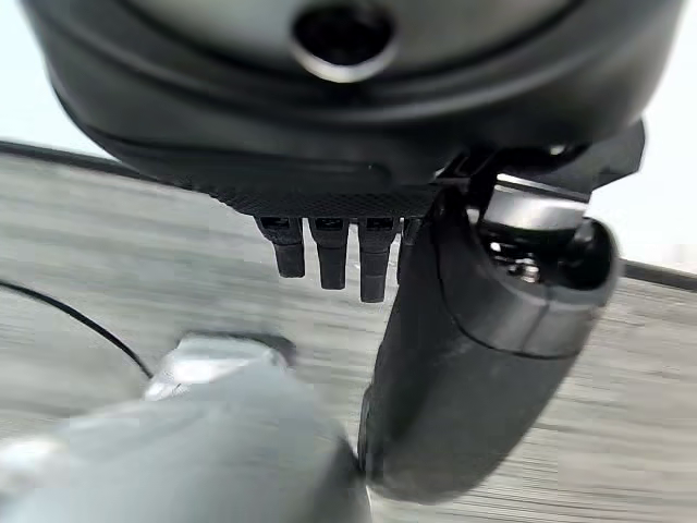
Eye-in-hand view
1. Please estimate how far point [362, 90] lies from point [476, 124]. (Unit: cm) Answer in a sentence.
The distance of point [362, 90] from point [476, 124] is about 1.8 cm.
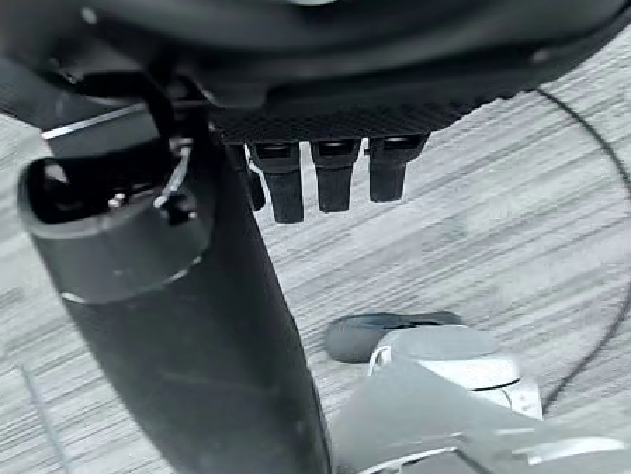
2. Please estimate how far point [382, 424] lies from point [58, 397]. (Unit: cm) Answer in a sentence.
The distance of point [382, 424] from point [58, 397] is about 59.0 cm.
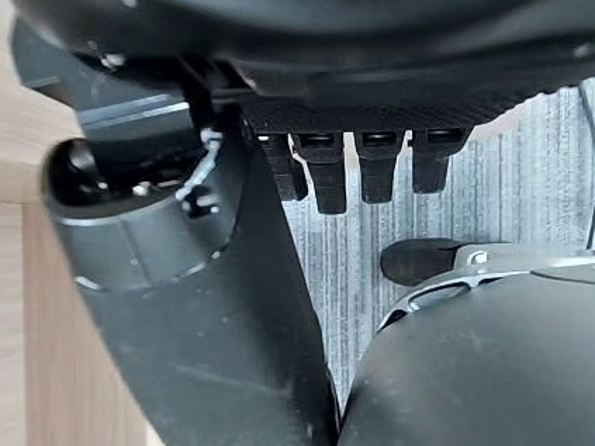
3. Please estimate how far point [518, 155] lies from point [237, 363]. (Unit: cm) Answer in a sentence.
The distance of point [518, 155] from point [237, 363] is about 55.3 cm.
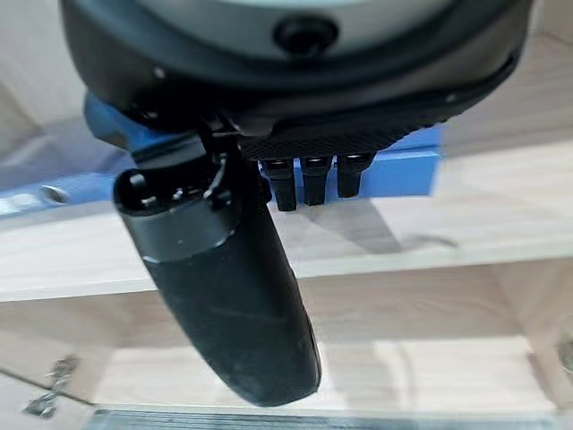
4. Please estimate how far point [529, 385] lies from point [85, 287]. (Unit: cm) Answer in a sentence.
The distance of point [529, 385] from point [85, 287] is about 51.8 cm.
